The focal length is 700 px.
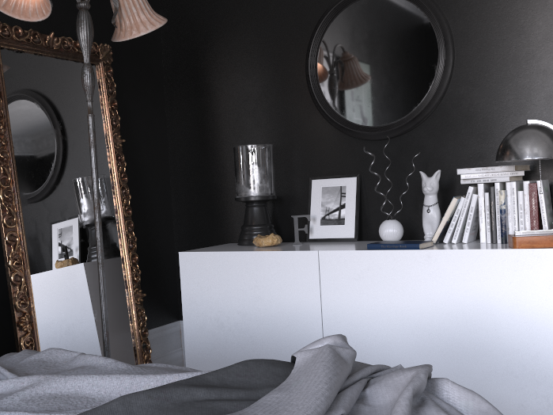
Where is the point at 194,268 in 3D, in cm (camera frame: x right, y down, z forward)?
(-49, 36, 412)

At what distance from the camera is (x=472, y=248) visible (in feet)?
11.1

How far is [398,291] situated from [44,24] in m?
2.49

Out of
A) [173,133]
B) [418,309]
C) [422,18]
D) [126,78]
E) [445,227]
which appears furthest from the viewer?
[173,133]

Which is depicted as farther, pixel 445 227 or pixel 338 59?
pixel 338 59

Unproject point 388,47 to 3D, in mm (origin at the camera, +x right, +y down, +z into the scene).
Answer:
(657, -933, 4130)

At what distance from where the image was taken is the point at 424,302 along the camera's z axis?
3453 millimetres

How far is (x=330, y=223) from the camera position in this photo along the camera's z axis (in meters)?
4.31

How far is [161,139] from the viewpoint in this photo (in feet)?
16.2

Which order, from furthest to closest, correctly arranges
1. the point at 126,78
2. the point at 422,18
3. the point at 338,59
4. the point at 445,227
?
1. the point at 126,78
2. the point at 338,59
3. the point at 422,18
4. the point at 445,227

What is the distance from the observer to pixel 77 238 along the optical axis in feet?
13.2

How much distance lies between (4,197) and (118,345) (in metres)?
1.15

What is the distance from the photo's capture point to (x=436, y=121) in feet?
13.3

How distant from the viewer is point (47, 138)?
3919 mm

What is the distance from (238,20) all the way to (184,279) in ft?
5.79

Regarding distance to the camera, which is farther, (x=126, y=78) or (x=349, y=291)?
(x=126, y=78)

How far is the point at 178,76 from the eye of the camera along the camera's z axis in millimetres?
4916

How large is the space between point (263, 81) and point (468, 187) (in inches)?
58.8

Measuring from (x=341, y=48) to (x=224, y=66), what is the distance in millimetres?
872

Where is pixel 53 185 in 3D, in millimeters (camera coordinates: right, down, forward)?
(-1247, -121, 3909)

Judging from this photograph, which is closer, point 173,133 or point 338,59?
point 338,59

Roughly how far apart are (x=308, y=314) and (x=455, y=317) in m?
0.79

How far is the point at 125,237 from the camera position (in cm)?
433
